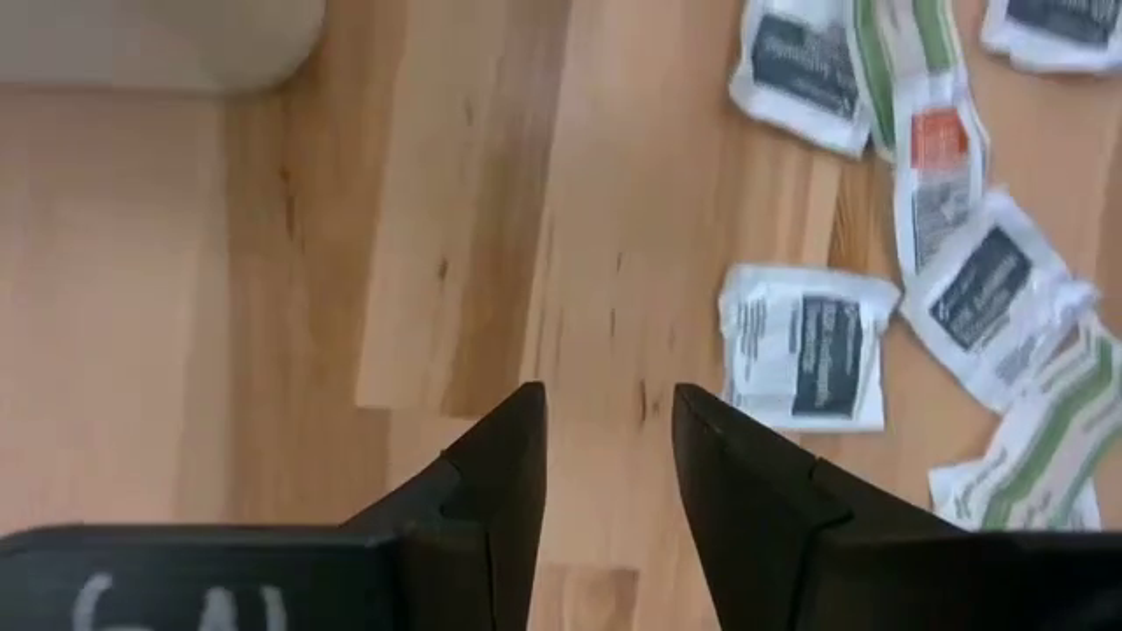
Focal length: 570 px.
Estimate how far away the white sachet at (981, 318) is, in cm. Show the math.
Actual size ≈ 5.2 cm
Endpoints: (942, 363), (1048, 244)
Size in the image = √((1048 − 942)² + (363 − 244)²) = 159 px
Depth = focal length × actual size / size in the image = 570 × 5.2 / 159 = 18.6 cm
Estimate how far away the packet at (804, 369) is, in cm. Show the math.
Actual size ≈ 4.8 cm
Endpoints: (800, 429), (811, 268)
Size in the image = √((811 − 800)² + (429 − 268)²) = 161 px
Depth = focal length × actual size / size in the image = 570 × 4.8 / 161 = 17.0 cm
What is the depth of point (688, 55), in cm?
16.0
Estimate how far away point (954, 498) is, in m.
0.178
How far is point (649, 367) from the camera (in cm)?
16.3
